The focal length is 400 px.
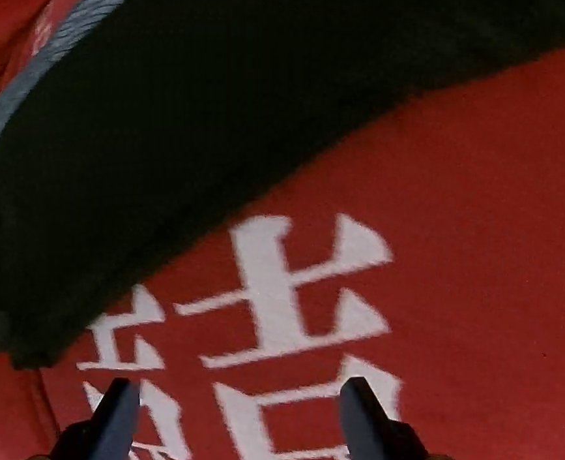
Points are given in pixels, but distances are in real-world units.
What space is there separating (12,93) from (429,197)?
0.288m

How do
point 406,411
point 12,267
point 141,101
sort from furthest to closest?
point 12,267 > point 141,101 > point 406,411

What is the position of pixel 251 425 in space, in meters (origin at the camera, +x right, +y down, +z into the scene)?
(-0.013, 0.092, 0.173)

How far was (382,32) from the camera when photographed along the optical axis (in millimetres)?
138

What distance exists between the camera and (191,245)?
179mm

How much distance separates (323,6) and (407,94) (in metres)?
0.049

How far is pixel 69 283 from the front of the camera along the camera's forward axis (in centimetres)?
20.7

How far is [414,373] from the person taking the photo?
14.4 centimetres

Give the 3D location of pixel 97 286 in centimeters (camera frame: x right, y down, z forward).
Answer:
(-10.0, 2.9, 19.9)

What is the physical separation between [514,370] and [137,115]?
0.203m

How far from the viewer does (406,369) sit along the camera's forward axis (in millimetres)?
145

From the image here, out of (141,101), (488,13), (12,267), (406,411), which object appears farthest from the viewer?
(12,267)

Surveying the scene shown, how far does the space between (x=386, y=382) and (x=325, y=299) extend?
0.042 m

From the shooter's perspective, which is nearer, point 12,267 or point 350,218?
point 350,218

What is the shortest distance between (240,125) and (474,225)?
0.327 feet

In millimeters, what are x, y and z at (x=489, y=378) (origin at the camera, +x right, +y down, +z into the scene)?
(82, 54, 133)

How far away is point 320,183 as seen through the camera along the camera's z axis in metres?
0.156

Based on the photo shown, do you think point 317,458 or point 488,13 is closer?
point 488,13

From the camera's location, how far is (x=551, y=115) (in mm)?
122

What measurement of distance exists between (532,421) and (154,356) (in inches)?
7.24

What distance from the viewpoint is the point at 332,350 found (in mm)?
157

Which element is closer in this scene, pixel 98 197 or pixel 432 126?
pixel 432 126

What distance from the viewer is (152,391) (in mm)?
196
